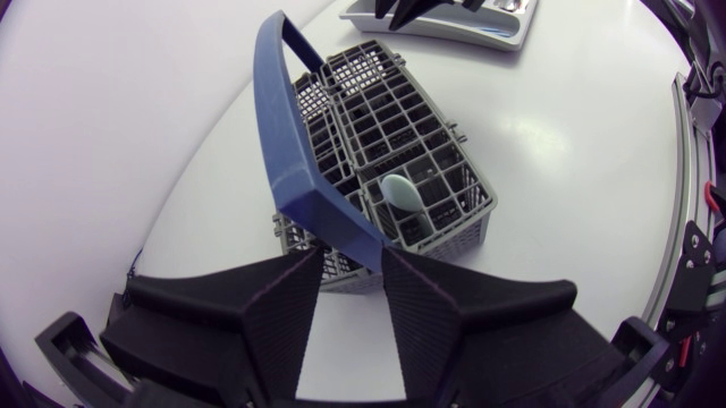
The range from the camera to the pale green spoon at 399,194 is 16.1 cm.
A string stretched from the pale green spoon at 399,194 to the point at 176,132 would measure 63.7 cm.
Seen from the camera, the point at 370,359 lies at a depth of 22.5 cm.
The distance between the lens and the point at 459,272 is 6.5 cm.
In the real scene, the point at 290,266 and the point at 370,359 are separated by 22.3 cm, point to point.
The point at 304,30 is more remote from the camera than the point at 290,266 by 54.2 cm.
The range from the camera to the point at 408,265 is 7.6 cm.
